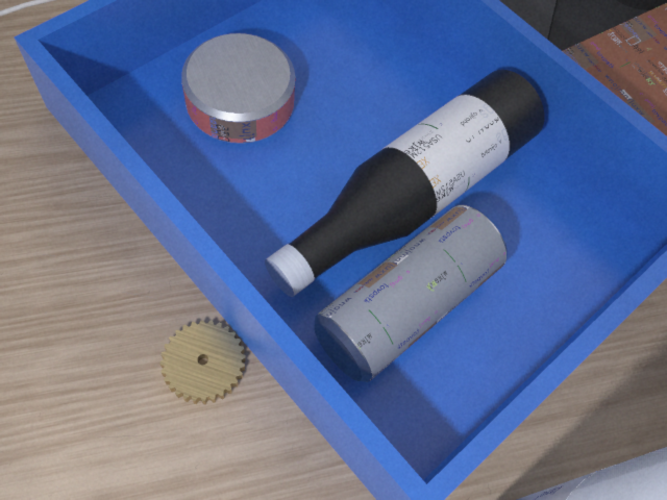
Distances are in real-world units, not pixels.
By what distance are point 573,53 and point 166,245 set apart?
0.379 metres

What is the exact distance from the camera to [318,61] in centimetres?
56.1

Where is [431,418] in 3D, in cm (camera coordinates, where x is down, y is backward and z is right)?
(10.9, -43.5, 6.4)

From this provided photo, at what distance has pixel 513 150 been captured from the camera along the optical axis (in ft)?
1.626

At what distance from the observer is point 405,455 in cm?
42.3

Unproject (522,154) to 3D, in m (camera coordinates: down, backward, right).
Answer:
(-0.076, -0.536, 0.151)

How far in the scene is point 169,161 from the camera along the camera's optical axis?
0.505m

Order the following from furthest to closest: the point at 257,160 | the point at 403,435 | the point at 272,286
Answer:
the point at 257,160
the point at 272,286
the point at 403,435

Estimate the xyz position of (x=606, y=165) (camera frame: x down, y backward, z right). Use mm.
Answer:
(-64, -507, 205)

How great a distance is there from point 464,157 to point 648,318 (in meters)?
0.178

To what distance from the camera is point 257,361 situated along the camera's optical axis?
1.463 feet

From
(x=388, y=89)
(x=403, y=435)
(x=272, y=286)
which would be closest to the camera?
(x=403, y=435)

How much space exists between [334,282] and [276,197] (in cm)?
8.0

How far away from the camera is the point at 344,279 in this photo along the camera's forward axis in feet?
1.555

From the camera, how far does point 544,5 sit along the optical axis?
606mm

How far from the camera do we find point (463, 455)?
355mm

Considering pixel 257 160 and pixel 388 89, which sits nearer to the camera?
pixel 257 160

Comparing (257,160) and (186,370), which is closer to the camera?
(186,370)

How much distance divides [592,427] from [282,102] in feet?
1.026

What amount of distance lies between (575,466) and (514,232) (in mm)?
168

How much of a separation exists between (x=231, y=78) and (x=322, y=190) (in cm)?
10.7

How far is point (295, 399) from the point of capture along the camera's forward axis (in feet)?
1.402

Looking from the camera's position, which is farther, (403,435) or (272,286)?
(272,286)
